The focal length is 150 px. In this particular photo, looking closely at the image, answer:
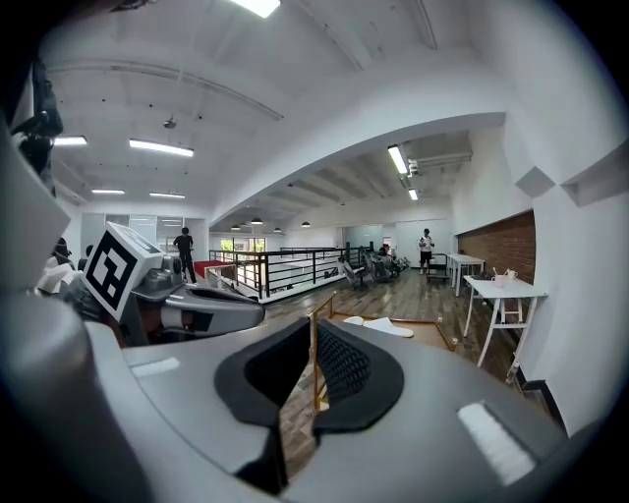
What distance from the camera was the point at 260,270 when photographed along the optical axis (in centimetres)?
269.5

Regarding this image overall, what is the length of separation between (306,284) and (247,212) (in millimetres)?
3663

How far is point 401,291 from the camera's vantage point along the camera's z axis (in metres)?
3.16

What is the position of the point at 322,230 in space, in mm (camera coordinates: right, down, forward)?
(303, -586, 5541)

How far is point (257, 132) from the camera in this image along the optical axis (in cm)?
267.7

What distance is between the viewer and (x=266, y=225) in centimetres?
554.8

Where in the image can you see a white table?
(501, 290)

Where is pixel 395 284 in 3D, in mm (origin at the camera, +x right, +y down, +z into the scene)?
(2256, 1077, 3782)

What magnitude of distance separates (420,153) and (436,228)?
2.96 m

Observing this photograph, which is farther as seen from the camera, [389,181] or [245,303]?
[389,181]

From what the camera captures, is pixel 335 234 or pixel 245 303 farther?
pixel 335 234

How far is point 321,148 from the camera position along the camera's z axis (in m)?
1.59

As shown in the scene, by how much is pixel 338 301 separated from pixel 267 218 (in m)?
4.21

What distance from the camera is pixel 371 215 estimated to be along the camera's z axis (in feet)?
18.45

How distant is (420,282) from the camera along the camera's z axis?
145.18 inches

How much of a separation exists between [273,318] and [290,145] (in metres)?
2.66

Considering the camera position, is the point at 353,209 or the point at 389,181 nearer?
the point at 389,181

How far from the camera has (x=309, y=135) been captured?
1734 millimetres
